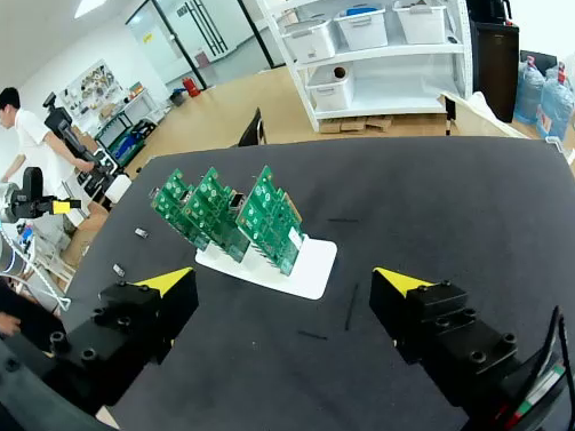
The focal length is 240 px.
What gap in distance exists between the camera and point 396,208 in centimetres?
30.4

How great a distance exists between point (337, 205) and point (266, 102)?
2.445 metres

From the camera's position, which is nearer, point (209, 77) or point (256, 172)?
point (256, 172)

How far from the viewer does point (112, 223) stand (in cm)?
62.3

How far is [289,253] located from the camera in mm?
271

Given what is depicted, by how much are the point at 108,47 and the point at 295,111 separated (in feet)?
13.365

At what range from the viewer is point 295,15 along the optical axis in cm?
135.4

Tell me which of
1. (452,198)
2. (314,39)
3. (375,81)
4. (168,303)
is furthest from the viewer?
(375,81)

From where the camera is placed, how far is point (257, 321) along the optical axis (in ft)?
0.944

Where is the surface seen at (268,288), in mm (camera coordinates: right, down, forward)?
(-26, 98, 312)

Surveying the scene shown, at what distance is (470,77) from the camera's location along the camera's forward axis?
0.911 meters

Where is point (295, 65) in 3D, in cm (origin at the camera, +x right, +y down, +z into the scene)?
(4.7, -93.4, 130.5)

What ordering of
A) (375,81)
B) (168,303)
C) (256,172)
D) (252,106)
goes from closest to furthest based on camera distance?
(168,303) → (256,172) → (375,81) → (252,106)

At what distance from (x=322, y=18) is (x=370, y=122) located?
76.9 centimetres

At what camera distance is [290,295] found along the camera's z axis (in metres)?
0.294

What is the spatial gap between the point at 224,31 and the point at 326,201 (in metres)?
3.768

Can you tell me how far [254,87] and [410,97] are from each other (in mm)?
2267

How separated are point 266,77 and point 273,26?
81.75 inches

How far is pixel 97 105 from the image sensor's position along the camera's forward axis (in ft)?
9.522

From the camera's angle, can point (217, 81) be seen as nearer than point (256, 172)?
No

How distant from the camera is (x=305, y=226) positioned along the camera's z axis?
1.142ft

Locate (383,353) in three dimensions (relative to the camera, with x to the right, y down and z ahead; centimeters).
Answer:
(9.7, 14.7, 20.8)

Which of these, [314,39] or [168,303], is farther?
[314,39]
